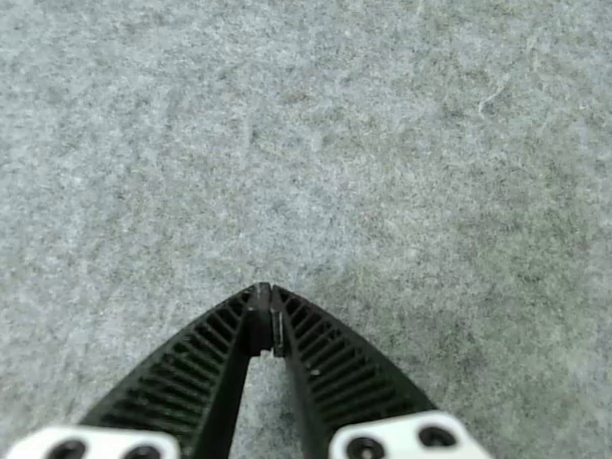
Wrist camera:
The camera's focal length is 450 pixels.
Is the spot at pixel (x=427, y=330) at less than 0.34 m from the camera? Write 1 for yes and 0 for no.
1

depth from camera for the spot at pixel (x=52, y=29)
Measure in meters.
Approximately 0.178 m.

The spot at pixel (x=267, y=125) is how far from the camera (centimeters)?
That's 16.8 cm.

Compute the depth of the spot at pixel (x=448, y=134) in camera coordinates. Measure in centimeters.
Approximately 16.9 cm.

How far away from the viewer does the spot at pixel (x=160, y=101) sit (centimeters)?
Close to 17.0 cm.

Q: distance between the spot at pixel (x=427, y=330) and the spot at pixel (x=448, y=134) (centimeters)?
Close to 7.2 cm.

